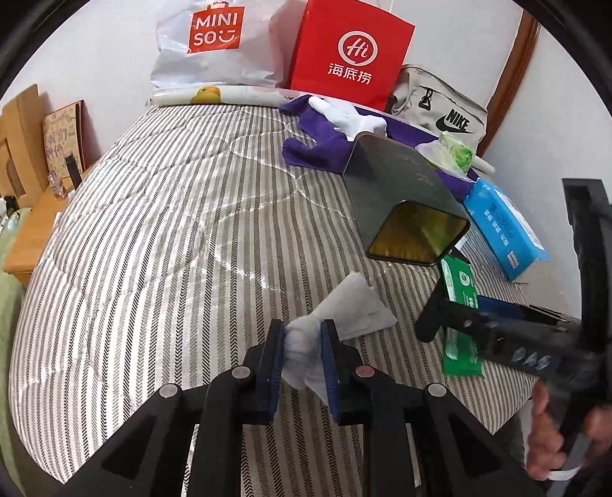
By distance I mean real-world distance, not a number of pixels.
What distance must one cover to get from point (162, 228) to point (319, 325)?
13.7cm

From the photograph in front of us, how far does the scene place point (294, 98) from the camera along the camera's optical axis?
14.20 inches

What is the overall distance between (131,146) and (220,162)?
0.141 meters

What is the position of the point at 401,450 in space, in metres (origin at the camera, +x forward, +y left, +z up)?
(0.040, -0.025, -0.050)

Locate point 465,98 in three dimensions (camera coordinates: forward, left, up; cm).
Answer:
(44.9, -43.9, 42.6)

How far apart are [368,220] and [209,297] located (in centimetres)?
13.0

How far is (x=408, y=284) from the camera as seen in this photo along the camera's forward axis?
7.18 inches

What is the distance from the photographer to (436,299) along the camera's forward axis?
0.178 m

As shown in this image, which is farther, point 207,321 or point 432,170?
point 432,170

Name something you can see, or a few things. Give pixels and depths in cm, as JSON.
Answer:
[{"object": "Nike bag", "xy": [441, 110], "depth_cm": 44.8}, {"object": "dark tin", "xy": [406, 199], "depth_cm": 14.5}, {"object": "packet", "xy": [458, 284], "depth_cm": 18.8}, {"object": "white cloth", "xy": [355, 307], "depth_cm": 14.5}, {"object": "white glove", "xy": [348, 117], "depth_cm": 27.3}, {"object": "purple cloth", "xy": [321, 148], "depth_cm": 23.4}]

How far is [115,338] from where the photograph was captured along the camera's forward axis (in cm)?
9.9

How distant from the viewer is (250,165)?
0.782 feet

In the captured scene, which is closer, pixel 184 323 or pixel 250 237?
pixel 184 323

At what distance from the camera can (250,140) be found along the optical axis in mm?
276

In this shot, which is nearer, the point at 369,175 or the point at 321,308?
the point at 321,308

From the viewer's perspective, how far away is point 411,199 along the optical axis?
14.6 centimetres

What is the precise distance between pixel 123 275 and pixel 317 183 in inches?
7.79

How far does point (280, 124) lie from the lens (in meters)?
0.331
